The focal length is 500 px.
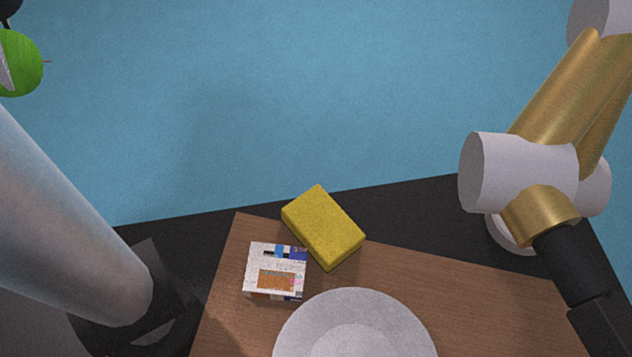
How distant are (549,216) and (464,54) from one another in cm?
152.8

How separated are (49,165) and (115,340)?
332mm

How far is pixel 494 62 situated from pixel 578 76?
145.1 centimetres

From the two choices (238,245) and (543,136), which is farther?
(238,245)

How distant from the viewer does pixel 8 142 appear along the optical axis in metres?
0.215

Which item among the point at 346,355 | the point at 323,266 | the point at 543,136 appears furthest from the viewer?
the point at 323,266

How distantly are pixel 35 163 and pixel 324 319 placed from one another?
51.4 centimetres

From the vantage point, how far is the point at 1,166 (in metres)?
0.209

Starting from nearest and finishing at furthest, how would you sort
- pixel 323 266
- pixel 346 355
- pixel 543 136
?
pixel 543 136 < pixel 346 355 < pixel 323 266

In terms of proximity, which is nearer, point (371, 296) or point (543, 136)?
point (543, 136)

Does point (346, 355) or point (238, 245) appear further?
point (238, 245)

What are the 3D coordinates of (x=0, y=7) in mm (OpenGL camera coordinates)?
(-307, 166, -490)

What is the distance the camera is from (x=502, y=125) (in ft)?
5.666

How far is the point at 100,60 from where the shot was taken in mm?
1778

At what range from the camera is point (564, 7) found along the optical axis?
2032 mm

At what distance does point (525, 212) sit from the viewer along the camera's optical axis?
0.485 metres

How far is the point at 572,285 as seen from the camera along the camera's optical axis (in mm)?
461

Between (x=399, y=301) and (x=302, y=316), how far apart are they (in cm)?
14.2

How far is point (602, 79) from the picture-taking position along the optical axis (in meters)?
0.509

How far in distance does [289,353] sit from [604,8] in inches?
21.41

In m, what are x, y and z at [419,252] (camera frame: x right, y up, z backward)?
(0.155, -0.112, -0.756)

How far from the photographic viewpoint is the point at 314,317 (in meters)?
0.689

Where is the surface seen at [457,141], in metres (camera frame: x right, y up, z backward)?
(0.473, 0.124, -1.684)
